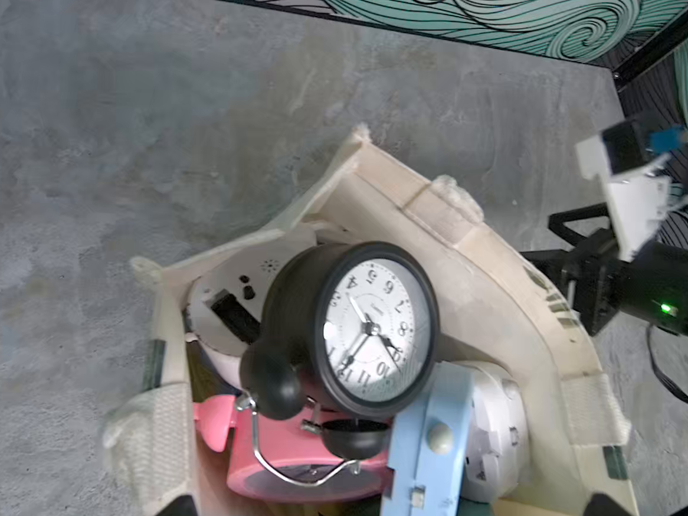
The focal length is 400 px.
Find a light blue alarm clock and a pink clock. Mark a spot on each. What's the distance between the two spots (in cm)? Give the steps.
Light blue alarm clock: at (432, 425), depth ≈ 20.4 cm
Pink clock: at (294, 454), depth ≈ 21.7 cm
Difference across the image ≈ 7.6 cm
Depth difference = 21.7 − 20.4 = 1.3 cm
Total distance = √(difference across the image² + depth difference²) = √(7.6² + 1.3²) = 7.7 cm
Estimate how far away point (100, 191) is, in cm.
38.4
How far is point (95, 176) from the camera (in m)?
0.39
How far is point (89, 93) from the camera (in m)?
0.40
